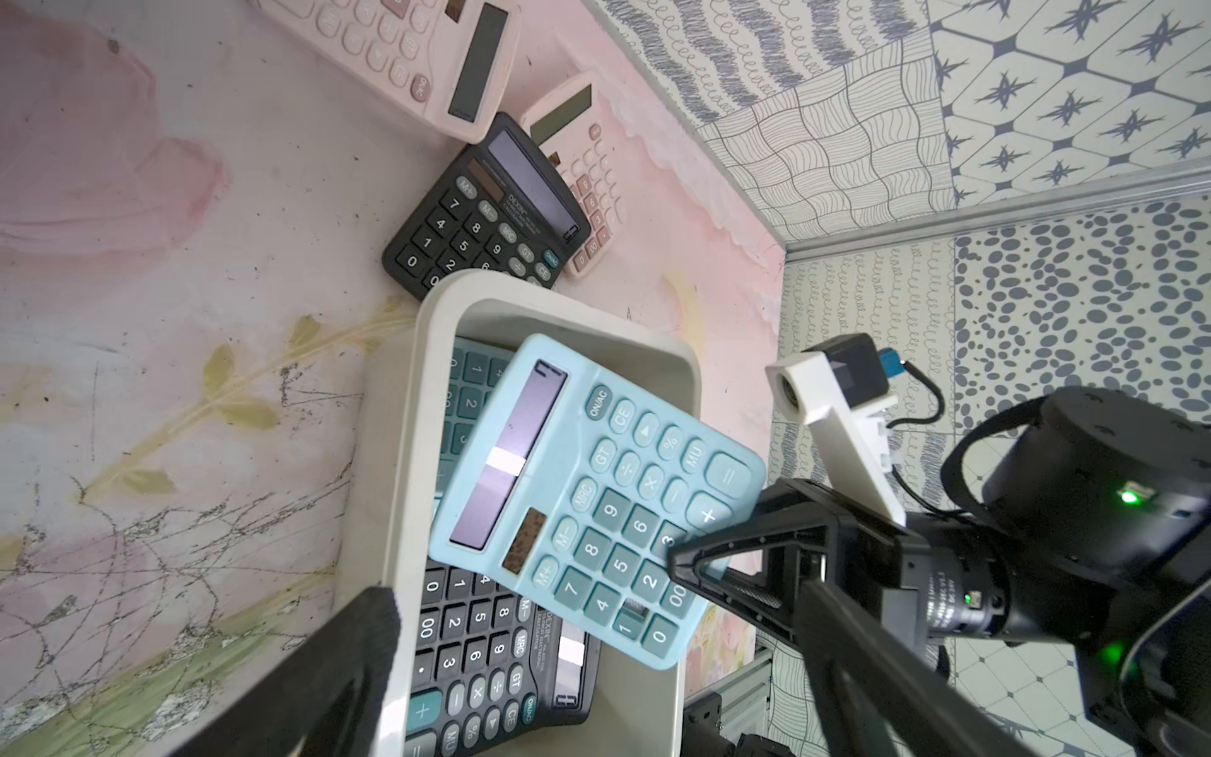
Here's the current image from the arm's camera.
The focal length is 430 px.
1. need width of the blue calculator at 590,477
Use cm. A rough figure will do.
Looks like 12cm.
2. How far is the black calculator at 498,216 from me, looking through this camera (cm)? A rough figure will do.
Its depth is about 34cm.
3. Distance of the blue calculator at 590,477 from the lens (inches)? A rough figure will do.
About 9in from the camera.
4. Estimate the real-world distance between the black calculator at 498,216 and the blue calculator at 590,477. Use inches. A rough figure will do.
Just about 9in.
